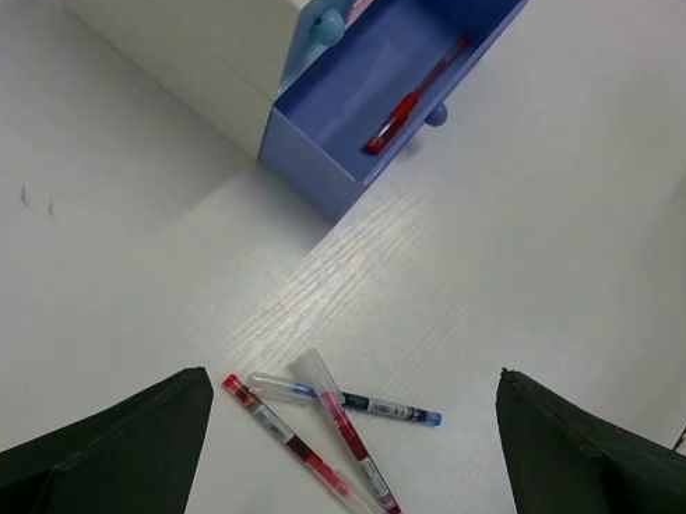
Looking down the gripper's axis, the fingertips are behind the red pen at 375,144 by 30 cm.
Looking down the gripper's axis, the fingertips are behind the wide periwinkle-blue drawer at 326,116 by 31 cm.
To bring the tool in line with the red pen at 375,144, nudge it right.
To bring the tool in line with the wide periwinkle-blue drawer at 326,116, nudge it left.
